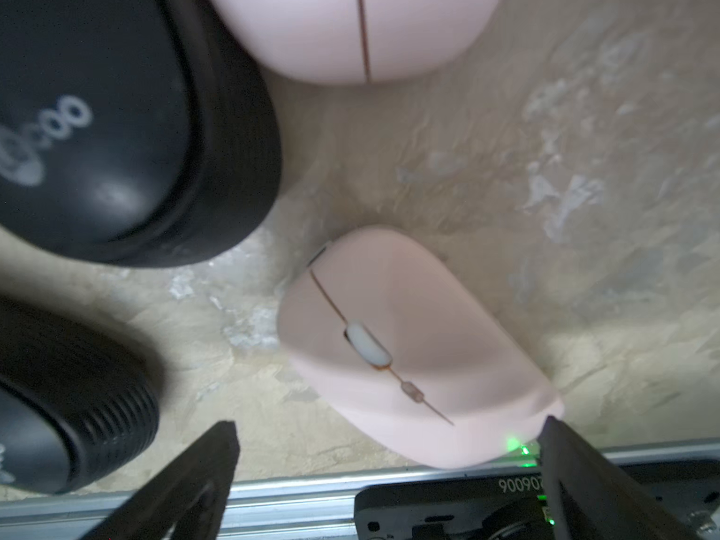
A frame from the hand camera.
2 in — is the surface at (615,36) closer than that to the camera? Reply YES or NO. NO
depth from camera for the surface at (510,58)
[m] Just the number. 0.071
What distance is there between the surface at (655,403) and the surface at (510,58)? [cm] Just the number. 15.4
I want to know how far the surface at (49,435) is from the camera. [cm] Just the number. 10.3
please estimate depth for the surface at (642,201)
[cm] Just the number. 8.6
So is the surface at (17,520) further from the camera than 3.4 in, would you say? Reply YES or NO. YES
